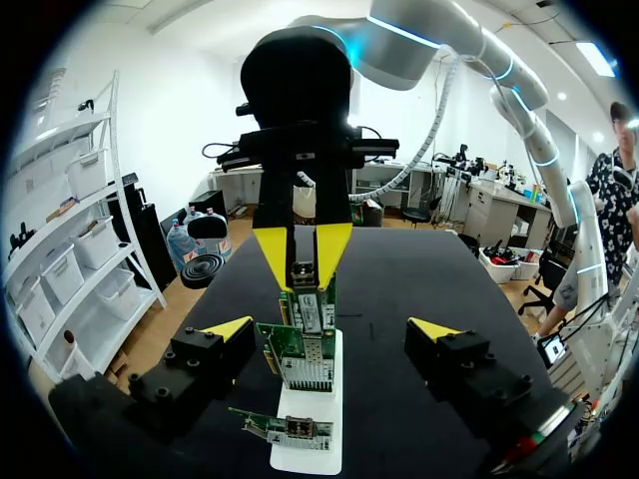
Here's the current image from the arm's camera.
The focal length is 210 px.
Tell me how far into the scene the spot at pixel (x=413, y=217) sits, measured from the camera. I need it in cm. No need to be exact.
Close to 189 centimetres.

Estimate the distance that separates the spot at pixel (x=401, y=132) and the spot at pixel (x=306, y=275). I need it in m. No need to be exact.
Somewhere around 3.03 metres.

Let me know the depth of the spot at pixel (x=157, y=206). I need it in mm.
1607 millimetres or so.

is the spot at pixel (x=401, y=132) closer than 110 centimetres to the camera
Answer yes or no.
No

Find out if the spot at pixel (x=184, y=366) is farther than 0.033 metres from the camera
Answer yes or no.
Yes

